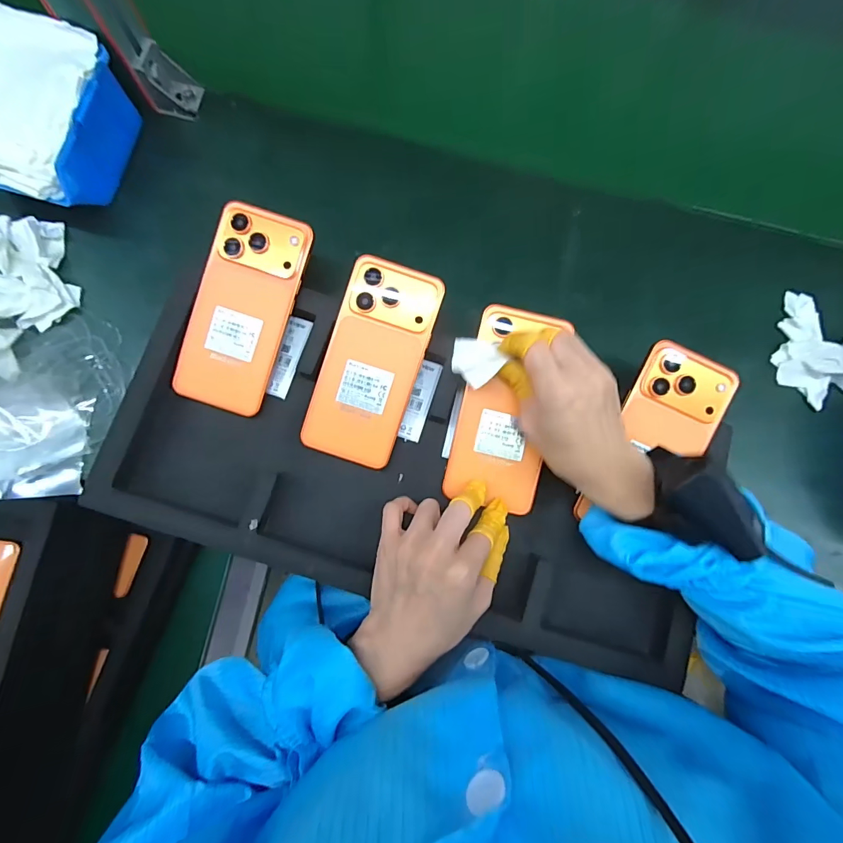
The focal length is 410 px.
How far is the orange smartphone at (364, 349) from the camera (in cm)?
33.9
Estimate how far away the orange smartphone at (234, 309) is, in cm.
33.9
